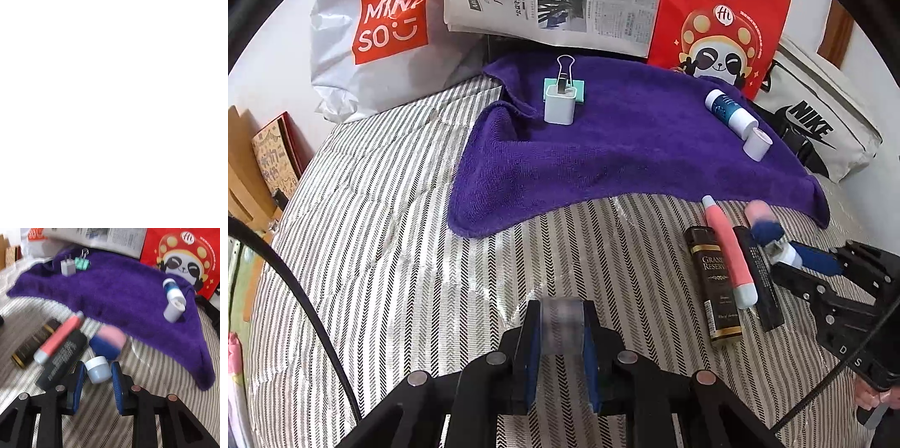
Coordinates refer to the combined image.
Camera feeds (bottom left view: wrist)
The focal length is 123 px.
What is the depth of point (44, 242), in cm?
27.2
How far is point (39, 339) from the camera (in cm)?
13.4
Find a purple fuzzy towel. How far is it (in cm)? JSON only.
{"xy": [115, 294], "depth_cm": 20.9}
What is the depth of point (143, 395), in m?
0.07
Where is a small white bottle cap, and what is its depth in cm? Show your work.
Position in the image: (98, 369)
Edge pixels: (87, 374), (109, 365)
Apparent size = √((109 − 87)² + (374 − 365)²) = 24 px
True size ≈ 2.2 cm
Depth = focal length × true size / apparent size = 123 × 2.2 / 24 = 11.3 cm
